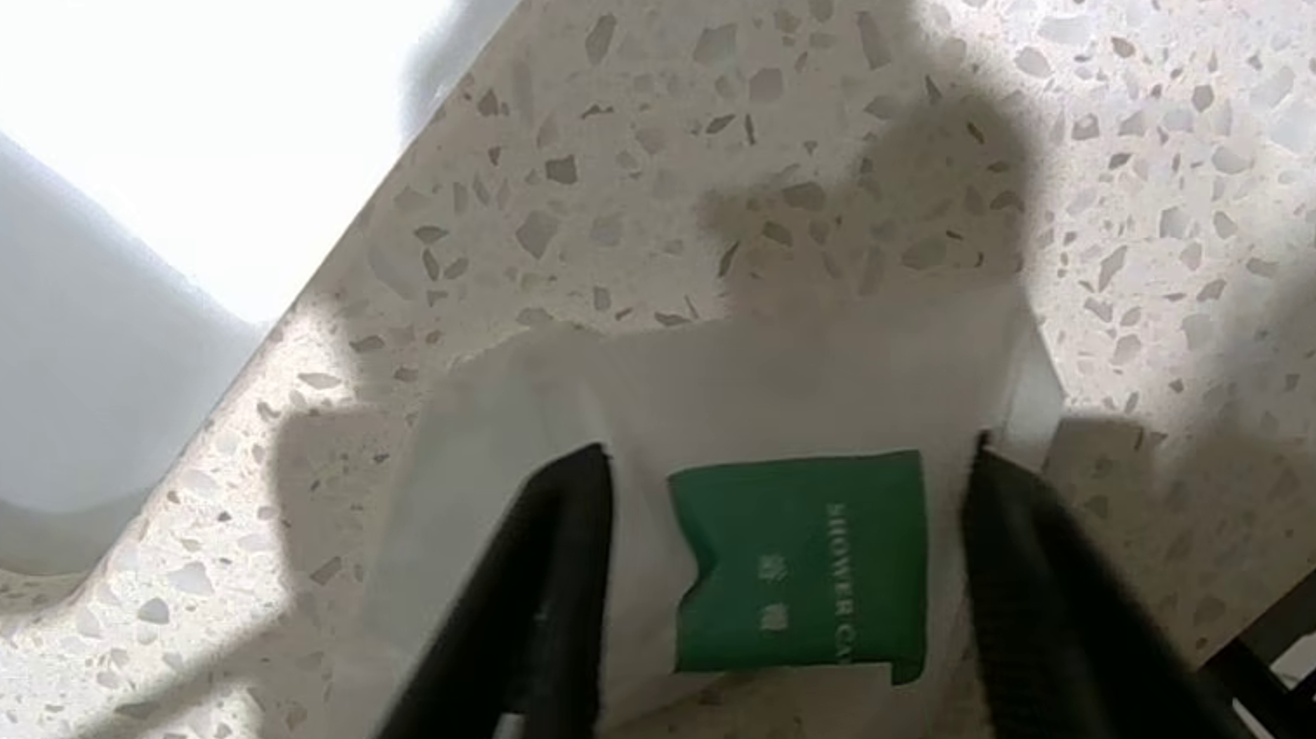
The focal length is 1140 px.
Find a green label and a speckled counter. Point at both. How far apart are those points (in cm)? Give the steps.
Green label: at (801, 564), depth: about 12.6 cm
Speckled counter: at (1148, 113), depth: about 13.0 cm
Gap across the image: about 6.6 cm
Depth gap = 13.0 - 12.6 = 0.4 cm
Distance = sqrt(gap across the image^2 + depth gap^2) = sqrt(6.6^2 + 0.4^2) = 6.6 cm
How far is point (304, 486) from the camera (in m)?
0.146
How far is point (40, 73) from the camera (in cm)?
22.8
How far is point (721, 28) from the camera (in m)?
0.125
